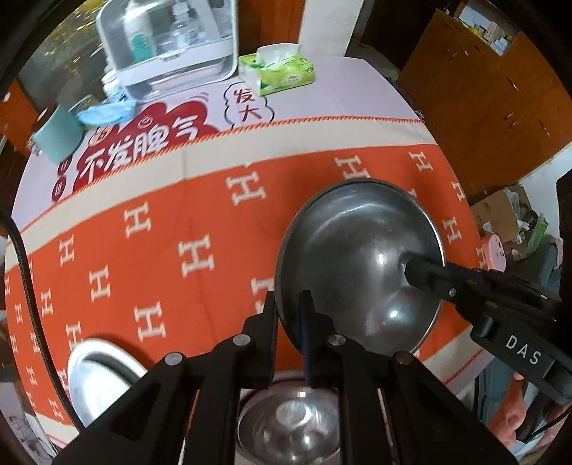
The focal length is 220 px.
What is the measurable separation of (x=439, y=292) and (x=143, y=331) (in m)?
0.324

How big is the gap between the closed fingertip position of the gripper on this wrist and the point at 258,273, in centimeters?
14.8

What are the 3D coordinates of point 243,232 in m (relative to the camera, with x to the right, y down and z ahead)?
(-0.054, -0.013, 0.287)

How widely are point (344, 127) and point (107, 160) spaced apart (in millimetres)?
458

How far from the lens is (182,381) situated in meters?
0.057

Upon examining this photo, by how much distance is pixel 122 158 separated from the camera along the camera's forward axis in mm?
300

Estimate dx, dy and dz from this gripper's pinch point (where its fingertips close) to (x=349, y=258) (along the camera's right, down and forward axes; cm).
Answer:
(4.3, -2.4, 0.8)

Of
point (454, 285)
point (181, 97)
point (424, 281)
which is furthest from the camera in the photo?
point (181, 97)

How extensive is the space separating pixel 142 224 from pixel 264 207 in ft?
0.602

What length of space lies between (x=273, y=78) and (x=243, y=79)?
89mm

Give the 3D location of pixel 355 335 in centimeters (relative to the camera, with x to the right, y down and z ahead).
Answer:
(4.6, 5.9, 12.7)

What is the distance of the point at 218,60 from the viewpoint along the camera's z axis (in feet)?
1.022

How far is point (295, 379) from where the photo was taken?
0.198 metres

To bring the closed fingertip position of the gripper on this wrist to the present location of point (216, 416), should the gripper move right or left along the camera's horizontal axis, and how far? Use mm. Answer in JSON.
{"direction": "left", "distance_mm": 18}

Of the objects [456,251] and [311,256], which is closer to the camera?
[311,256]

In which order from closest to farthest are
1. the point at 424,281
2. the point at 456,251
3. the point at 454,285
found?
the point at 454,285
the point at 424,281
the point at 456,251

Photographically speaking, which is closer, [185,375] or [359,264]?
[185,375]

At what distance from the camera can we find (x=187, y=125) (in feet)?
1.081

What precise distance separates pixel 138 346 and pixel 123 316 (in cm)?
4.6

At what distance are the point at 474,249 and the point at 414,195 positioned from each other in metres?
0.182

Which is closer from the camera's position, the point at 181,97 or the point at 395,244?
the point at 395,244

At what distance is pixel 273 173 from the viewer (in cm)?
31.5

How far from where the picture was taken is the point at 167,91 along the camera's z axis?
34.0cm

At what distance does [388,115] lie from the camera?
0.389 meters

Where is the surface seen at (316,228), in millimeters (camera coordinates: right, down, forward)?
(19, -9, 131)

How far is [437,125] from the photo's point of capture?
1322 millimetres

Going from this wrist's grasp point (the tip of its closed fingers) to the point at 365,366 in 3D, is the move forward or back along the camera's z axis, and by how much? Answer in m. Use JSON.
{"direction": "back", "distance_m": 0.068}
